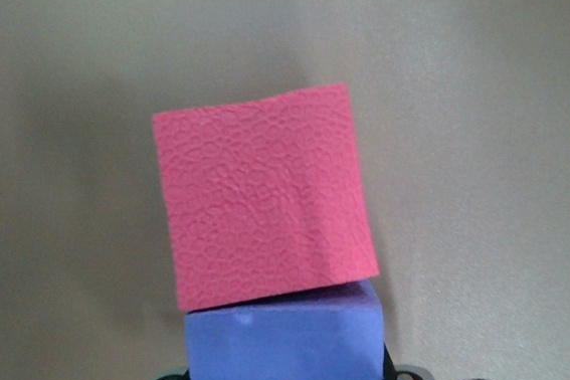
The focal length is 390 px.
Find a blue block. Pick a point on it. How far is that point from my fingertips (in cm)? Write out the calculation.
Where the fingertips would meet: at (298, 344), depth ~ 16.4 cm
Blue block: at (287, 367), depth ~ 10.2 cm
Forward = object depth - fingertip depth = 10.2 - 16.4 = -6.2 cm
Right of the fingertips ~ 0.1 cm
Down from the fingertips ~ -1.6 cm
Straight-line distance = sqrt(forward**2 + right**2 + down**2) = sqrt((-6.2)**2 + 0.1**2 + (-1.6)**2) = 6.4 cm
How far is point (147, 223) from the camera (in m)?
0.17
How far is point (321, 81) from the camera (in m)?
0.17
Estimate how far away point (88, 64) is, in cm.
18.2
